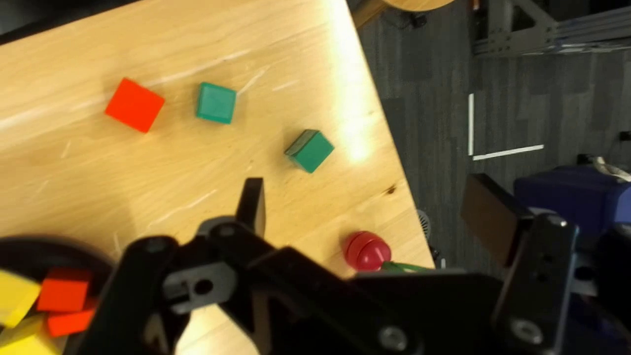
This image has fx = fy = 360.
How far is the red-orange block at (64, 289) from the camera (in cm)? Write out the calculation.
Real size ≈ 3.7 cm
Edge pixels: (63, 311), (65, 268)
Size in pixels = √((65 − 63)² + (311 − 268)²) = 43 px
Depth = focal length × real size ÷ size in pixels = 360 × 3.7 ÷ 43 = 31.0 cm
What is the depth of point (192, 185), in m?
0.382
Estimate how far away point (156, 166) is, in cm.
36.8
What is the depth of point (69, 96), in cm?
33.7
